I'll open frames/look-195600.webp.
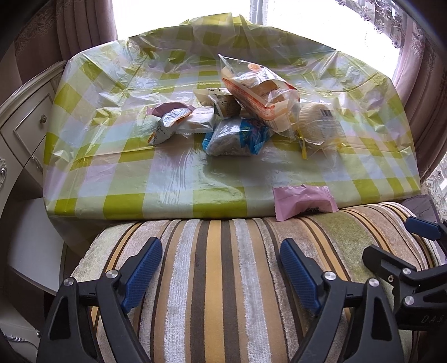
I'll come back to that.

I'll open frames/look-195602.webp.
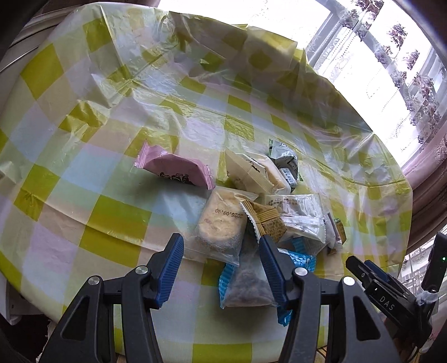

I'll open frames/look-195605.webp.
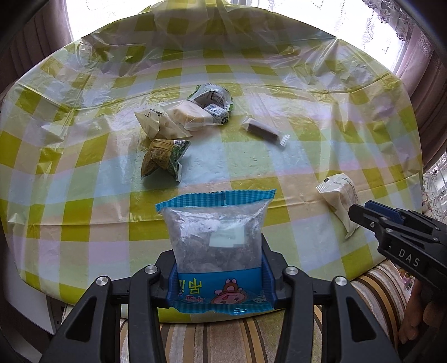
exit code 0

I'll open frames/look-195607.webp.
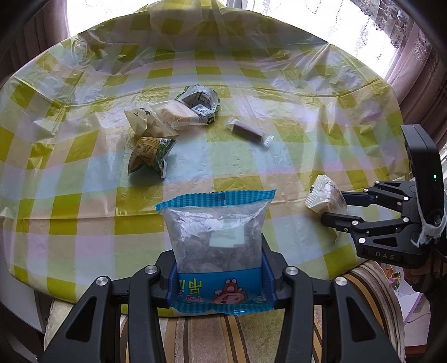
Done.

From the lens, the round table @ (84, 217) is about 15.2 cm away.
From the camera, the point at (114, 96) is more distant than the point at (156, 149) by 8.9 cm.
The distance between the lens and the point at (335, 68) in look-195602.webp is 47.3 cm.
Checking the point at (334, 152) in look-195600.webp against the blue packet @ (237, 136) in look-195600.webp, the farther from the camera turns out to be the point at (334, 152) in look-195600.webp.
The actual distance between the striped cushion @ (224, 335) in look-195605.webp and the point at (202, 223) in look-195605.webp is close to 10.8 cm.
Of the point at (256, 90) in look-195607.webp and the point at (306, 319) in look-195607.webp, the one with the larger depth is the point at (256, 90) in look-195607.webp.
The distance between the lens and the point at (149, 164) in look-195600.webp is 20.7 cm.
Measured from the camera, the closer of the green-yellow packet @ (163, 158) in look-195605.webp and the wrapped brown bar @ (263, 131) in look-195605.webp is the green-yellow packet.
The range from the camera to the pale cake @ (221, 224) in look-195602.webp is 13.7 cm.
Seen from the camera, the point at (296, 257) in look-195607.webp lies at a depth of 16.2 cm.
